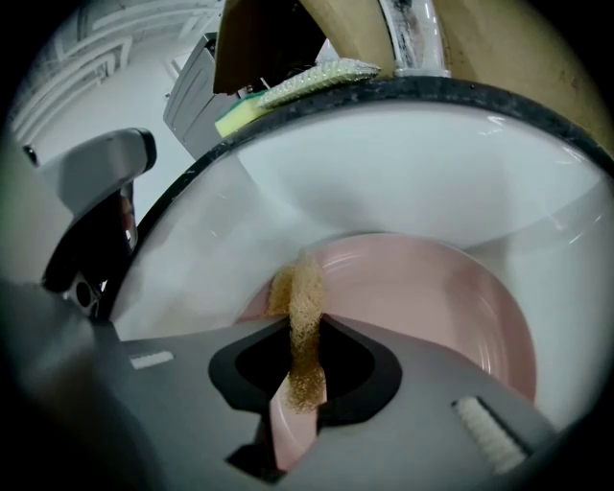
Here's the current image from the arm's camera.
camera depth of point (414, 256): 125 mm
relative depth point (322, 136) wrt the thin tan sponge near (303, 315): 33 mm
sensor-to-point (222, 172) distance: 157 mm
